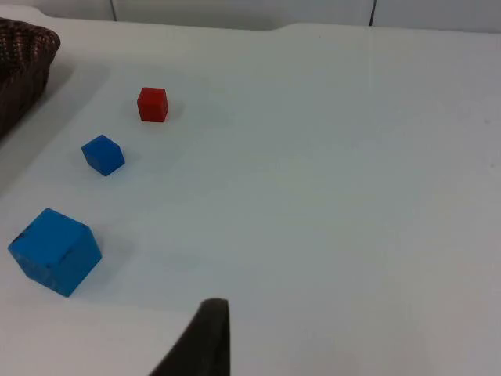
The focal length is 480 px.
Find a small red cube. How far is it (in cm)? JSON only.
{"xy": [152, 103], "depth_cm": 57.1}
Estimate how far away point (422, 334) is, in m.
0.410
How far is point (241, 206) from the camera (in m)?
0.503
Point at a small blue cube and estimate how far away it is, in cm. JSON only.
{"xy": [104, 154], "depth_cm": 51.8}
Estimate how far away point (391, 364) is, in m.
0.393
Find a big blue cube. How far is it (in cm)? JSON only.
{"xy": [55, 251], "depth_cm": 40.8}
